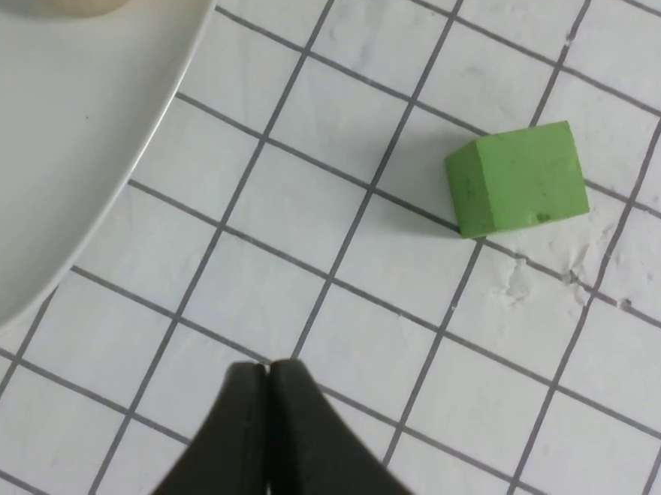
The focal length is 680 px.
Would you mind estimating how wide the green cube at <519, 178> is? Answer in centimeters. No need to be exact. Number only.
5
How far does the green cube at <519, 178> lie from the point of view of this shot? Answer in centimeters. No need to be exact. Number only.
24
